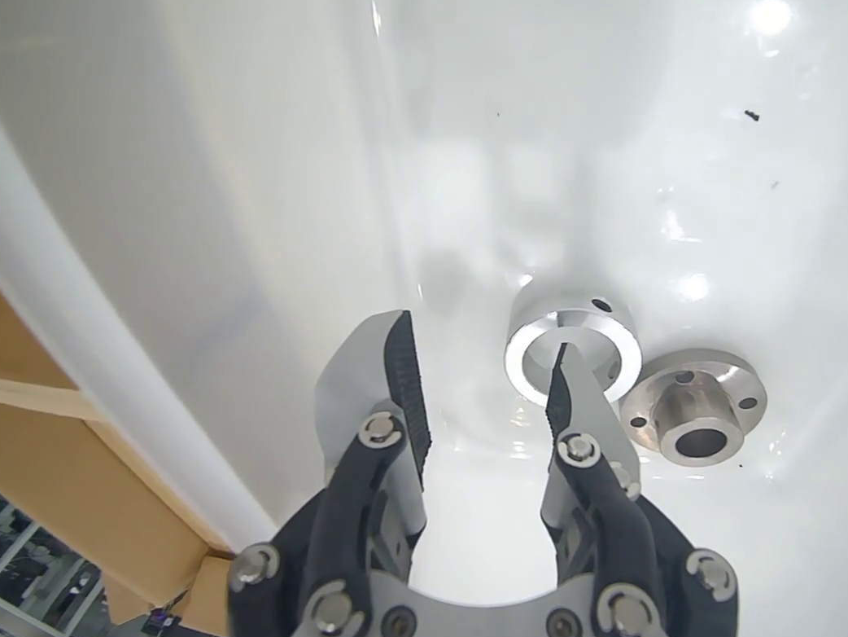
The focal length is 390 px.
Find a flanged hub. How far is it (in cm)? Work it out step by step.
Position in the image: (697, 415)
Edge pixels: (663, 455), (727, 353)
Size in the image = sqrt((727 - 663)^2 + (455 - 353)^2) = 120 px
Actual size: about 4.7 cm
Depth = focal length * actual size / size in the image = 390 * 4.7 / 120 = 15.3 cm
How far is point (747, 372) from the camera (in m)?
0.147
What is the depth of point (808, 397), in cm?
15.8
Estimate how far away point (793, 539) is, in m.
0.224
